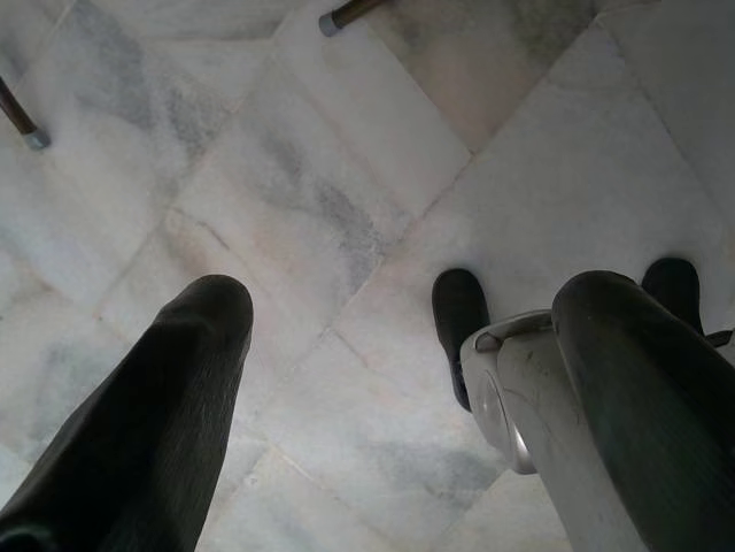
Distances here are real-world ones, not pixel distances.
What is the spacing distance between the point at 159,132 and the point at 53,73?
0.158 meters

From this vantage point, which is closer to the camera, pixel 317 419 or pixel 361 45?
pixel 361 45

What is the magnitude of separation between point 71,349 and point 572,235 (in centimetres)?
68.4

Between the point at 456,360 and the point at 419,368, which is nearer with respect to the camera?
the point at 456,360

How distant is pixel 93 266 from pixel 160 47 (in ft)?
0.984

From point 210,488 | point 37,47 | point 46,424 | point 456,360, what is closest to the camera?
point 210,488

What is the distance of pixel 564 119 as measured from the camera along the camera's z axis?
566 millimetres

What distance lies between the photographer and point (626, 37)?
553 mm

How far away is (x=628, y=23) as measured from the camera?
1.810ft

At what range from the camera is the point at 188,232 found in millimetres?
616

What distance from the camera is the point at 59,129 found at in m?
0.611

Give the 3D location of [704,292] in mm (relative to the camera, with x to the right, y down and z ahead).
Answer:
(414, 21, 577)

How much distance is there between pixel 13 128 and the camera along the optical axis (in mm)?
613

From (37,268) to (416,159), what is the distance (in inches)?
20.94

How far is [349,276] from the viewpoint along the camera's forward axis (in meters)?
0.606

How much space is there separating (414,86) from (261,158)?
0.212m

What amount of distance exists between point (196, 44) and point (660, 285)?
648 millimetres

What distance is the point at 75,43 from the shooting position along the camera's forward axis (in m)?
0.599

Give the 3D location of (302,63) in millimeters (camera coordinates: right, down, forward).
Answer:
(-86, -265, 583)

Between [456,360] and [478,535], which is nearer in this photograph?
[456,360]

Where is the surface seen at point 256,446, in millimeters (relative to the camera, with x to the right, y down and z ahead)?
(-157, 234, 637)

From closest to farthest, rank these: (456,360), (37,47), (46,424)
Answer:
(456,360), (37,47), (46,424)

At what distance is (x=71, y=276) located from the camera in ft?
2.073
